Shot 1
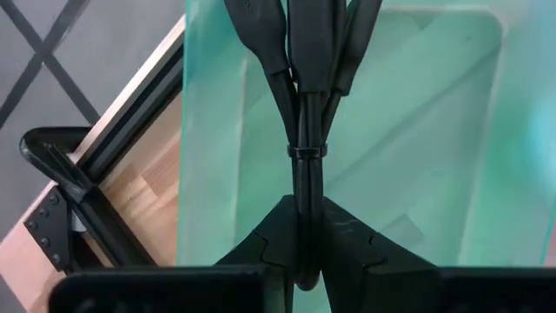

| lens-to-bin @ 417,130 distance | 190 mm |
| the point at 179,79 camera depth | 226 mm |
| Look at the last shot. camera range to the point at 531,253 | 180 mm |
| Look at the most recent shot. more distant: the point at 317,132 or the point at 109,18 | the point at 109,18 |
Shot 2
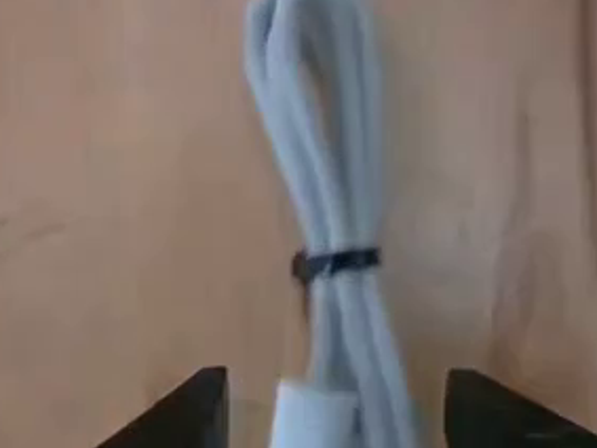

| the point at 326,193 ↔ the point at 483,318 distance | 41 mm |
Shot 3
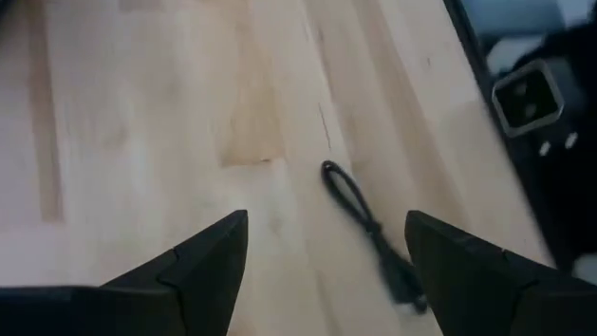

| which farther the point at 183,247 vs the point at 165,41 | the point at 165,41 |
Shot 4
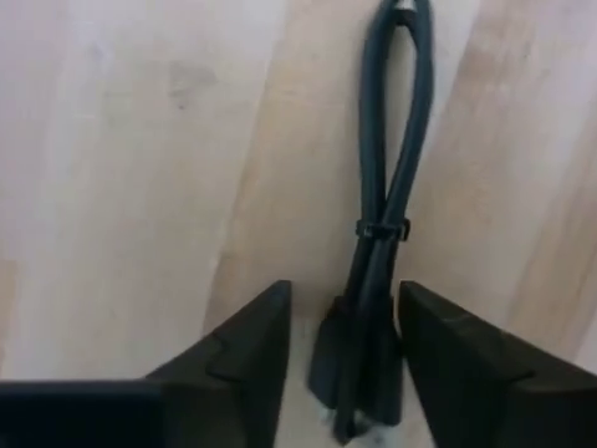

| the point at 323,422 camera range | 115 mm |
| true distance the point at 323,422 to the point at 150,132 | 91 mm |
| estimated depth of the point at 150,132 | 86 mm |
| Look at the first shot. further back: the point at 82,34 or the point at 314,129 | the point at 82,34 |
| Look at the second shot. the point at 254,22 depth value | 124 mm |
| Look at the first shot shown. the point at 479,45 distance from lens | 174 mm |
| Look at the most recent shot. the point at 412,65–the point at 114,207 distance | 74 mm |
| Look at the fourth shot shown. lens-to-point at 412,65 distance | 93 mm |
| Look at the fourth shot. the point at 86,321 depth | 94 mm |
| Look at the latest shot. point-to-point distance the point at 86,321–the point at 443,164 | 94 mm |
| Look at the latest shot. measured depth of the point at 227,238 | 96 mm |
